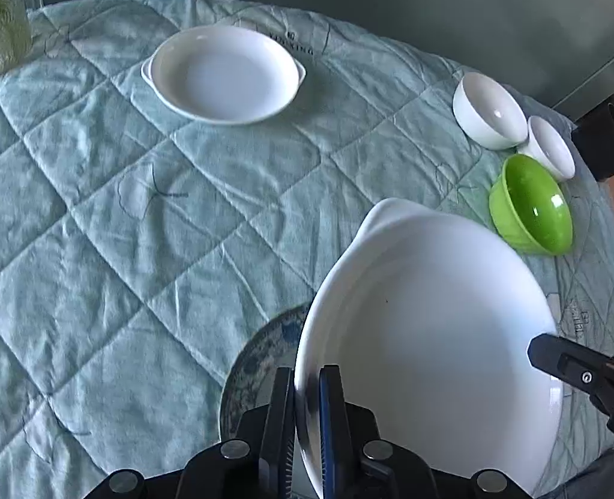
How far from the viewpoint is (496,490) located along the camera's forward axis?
56 mm

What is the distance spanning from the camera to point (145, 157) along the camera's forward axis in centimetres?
28.6

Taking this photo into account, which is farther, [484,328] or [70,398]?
[70,398]

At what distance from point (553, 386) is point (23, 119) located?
0.45 m

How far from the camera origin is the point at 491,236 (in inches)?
6.29

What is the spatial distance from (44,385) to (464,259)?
0.907 feet

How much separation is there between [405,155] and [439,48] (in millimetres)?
377

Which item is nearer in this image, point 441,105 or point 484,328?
point 484,328

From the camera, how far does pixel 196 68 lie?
1.098ft

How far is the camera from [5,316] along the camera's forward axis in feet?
0.67

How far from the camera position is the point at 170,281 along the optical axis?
0.26m

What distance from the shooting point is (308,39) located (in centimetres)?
39.4

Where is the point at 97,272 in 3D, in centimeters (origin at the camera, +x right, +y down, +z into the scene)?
(-15.4, 1.4, 24.1)

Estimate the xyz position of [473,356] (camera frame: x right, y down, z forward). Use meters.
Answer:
(0.077, 0.049, 0.153)

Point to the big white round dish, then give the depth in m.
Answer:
[424, 343], 0.145 m

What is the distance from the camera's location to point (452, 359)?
0.490 ft

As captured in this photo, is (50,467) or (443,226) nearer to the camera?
(443,226)

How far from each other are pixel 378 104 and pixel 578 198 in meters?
0.37
